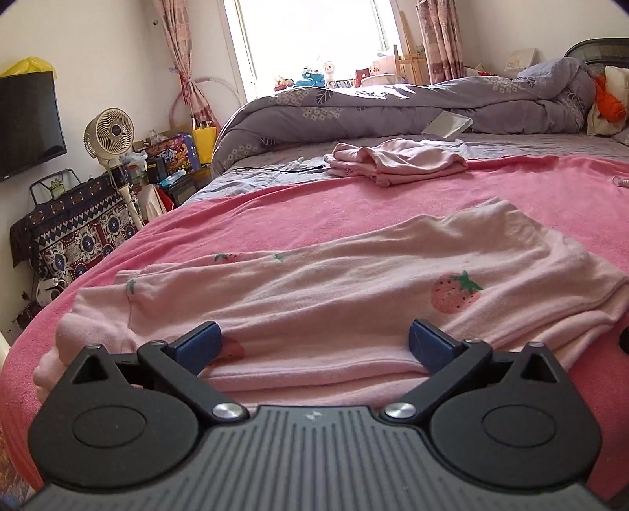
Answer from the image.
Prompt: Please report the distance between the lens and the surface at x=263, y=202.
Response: 47 cm

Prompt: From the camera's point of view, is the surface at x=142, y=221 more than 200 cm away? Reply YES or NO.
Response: NO

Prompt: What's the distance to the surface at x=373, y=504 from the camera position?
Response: 4 cm

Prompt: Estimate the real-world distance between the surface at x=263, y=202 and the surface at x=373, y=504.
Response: 46 cm

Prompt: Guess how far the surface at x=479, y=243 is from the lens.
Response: 20 cm

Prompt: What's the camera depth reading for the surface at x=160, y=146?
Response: 177 cm

